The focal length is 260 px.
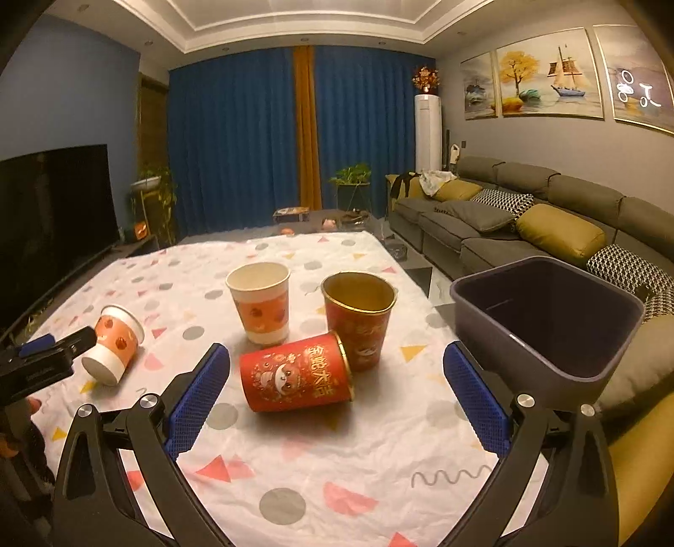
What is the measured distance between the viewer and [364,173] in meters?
1.42

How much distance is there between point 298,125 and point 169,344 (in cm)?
316.5

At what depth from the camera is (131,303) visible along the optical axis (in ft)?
1.19

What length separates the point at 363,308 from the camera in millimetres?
267

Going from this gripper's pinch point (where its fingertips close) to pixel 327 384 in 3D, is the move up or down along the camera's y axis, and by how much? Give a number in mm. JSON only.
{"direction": "down", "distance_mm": 43}

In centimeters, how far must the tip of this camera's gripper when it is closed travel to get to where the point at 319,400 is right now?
8.0

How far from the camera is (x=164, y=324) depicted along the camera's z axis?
0.31m

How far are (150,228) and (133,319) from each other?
7.518ft

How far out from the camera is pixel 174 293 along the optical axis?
0.40 metres

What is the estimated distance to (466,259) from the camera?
4.622ft

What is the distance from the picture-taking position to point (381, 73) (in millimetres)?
2602

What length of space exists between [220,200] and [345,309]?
3.29 meters

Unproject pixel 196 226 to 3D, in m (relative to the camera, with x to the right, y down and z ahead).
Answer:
(-1.842, -0.649, 3.052)

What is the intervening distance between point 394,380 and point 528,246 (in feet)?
5.24

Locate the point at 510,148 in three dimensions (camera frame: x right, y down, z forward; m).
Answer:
(1.676, -1.215, 1.853)

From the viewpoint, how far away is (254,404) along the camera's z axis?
178mm

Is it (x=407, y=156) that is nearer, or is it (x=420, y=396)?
(x=420, y=396)

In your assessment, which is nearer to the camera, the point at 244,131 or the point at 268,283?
the point at 268,283

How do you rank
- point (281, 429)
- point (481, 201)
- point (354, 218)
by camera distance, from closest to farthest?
point (281, 429) → point (354, 218) → point (481, 201)

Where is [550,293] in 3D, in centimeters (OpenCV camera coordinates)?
(35.9, 3.1, 32.4)

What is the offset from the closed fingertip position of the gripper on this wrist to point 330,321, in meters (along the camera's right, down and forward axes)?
(-0.006, 0.005, 0.104)

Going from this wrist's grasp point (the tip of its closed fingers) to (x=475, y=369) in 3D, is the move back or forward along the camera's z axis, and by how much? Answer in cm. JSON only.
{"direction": "back", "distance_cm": 4.7}

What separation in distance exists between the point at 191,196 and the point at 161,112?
49.12 inches

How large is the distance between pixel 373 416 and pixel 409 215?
221.8 cm

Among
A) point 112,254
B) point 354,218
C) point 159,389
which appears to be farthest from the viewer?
point 112,254

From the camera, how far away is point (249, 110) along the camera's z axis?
2.60 meters

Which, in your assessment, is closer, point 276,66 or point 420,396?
point 420,396
